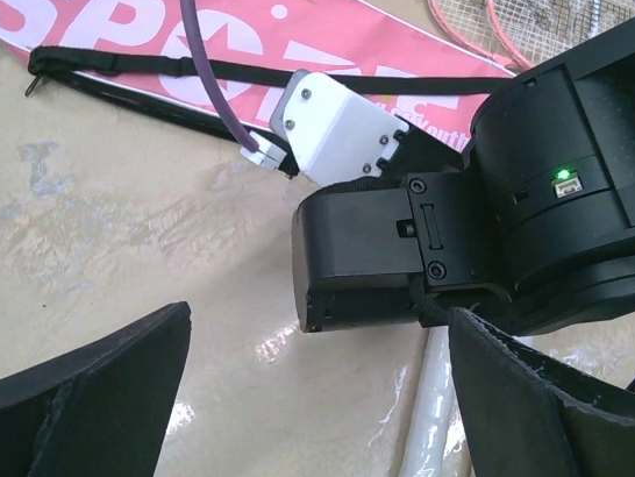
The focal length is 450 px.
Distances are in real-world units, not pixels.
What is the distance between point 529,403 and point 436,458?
250 millimetres

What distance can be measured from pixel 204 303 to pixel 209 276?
0.022m

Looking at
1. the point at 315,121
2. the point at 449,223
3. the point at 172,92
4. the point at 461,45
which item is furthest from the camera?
the point at 461,45

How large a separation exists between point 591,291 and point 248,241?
279 millimetres

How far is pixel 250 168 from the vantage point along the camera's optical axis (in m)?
0.402

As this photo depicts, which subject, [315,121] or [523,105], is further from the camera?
[315,121]

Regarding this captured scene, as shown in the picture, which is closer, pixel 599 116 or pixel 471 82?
pixel 599 116

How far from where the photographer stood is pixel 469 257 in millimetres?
174

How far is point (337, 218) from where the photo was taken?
17.5 centimetres

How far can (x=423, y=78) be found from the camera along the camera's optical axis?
417 millimetres

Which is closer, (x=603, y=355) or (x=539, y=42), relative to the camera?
(x=603, y=355)

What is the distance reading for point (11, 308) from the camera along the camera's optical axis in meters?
0.346

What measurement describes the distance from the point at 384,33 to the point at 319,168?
25.1 cm

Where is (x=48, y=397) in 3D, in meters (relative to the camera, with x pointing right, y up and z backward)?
(-0.046, -0.027, -0.079)

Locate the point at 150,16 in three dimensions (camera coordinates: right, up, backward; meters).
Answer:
(-0.156, 0.207, -0.430)

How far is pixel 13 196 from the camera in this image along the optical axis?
0.381 m

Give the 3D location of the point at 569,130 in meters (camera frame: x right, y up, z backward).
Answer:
(0.080, 0.034, -0.139)

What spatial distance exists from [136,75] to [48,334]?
22.8 cm

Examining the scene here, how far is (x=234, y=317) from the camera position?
1.153ft

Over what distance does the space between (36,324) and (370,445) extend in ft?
0.853

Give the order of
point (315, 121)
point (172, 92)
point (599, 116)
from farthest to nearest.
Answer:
1. point (172, 92)
2. point (315, 121)
3. point (599, 116)

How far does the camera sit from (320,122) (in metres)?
0.254

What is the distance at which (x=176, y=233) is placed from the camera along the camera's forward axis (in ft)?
1.231
